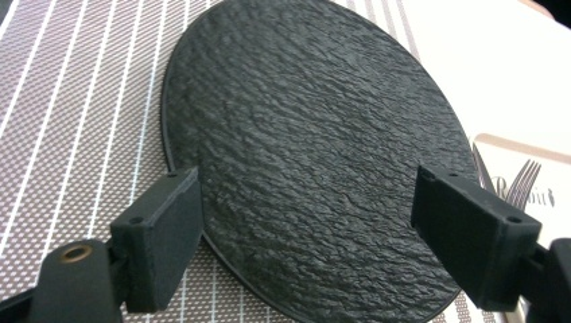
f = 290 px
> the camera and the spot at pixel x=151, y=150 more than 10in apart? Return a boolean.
false
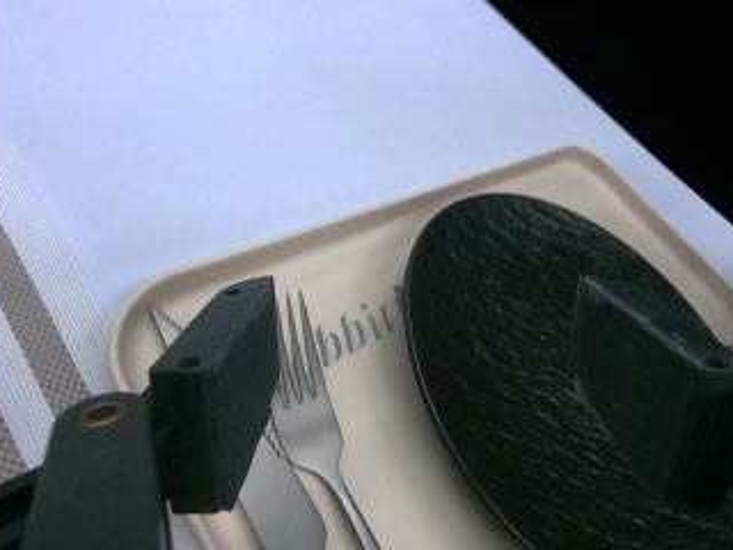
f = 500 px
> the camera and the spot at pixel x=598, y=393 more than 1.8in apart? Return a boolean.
true
